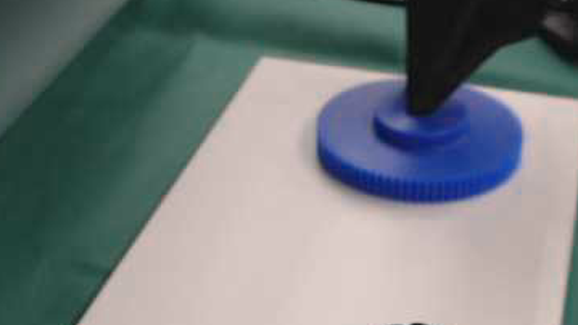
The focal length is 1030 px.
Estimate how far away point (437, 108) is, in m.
0.552
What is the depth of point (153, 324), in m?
0.448
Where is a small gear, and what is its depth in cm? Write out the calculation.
Position in the image: (421, 156)
Edges: (316, 130), (521, 153)
Apparent size = √((521 - 316)² + (153 - 130)²) = 206 px
Physical size ≈ 11.1 cm
Depth = focal length · physical size / apparent size = 1030 · 11.1 / 206 = 55.5 cm
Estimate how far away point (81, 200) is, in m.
0.523
